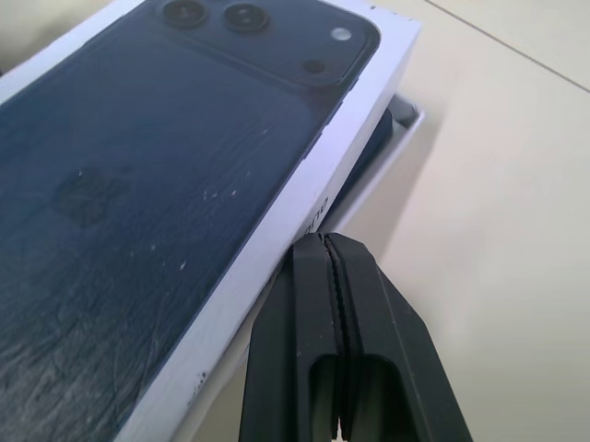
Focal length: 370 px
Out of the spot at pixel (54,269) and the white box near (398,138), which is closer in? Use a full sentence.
Comparing how far the spot at pixel (54,269) and the white box near (398,138) are from the camera, the nearer is the spot at pixel (54,269).

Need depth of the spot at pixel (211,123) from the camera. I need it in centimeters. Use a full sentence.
In this image, the depth of the spot at pixel (211,123) is roughly 9.8 centimeters.

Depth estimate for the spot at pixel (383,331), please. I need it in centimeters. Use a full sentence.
The range from the camera to the spot at pixel (383,331) is 6.1 centimeters.

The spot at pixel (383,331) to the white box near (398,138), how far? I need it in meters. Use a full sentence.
Between the spot at pixel (383,331) and the white box near (398,138), the distance is 0.117 meters.

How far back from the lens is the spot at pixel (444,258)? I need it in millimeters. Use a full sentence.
Seen from the camera, the spot at pixel (444,258) lies at a depth of 144 millimeters.

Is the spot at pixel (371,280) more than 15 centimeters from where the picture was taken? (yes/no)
no

